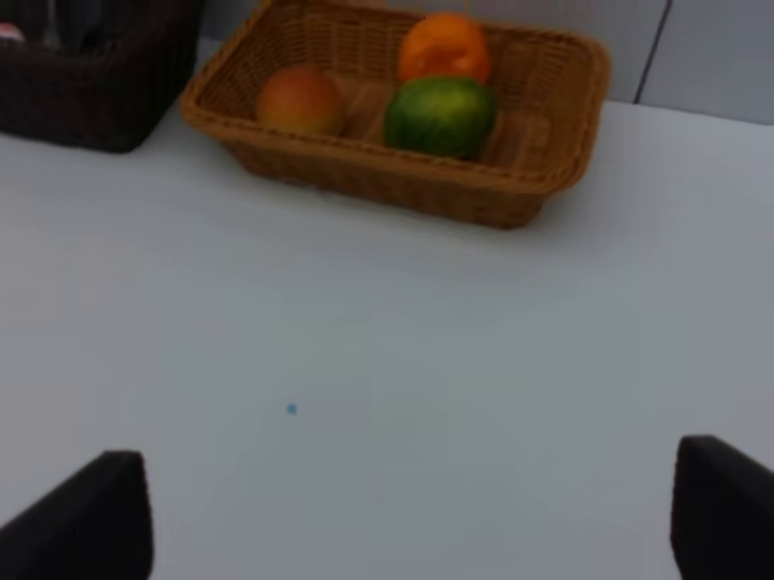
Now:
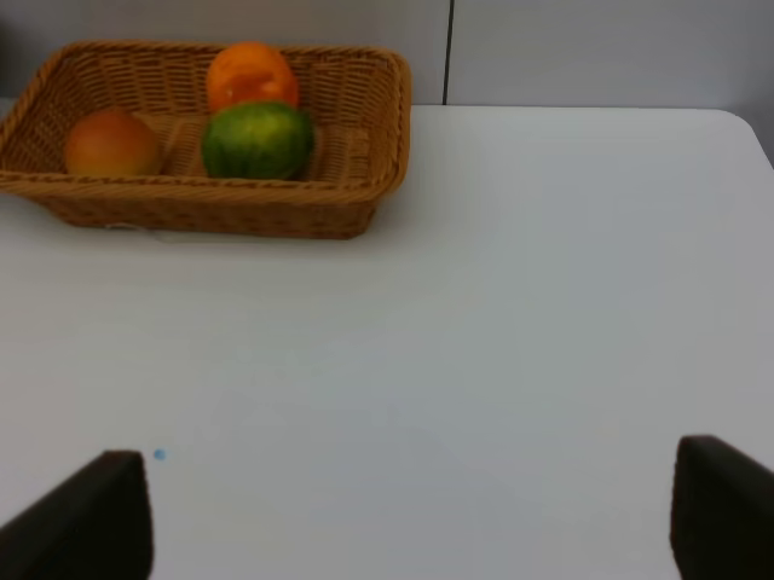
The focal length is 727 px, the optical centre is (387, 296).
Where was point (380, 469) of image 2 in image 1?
[501, 469]
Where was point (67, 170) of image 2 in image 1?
[256, 119]
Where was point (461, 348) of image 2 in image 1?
[608, 364]
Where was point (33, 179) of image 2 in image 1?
[226, 123]
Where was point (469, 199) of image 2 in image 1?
[647, 209]
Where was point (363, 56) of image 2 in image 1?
[563, 41]
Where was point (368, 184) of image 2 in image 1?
[543, 177]
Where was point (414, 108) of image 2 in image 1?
[606, 103]
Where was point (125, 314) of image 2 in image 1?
[285, 264]
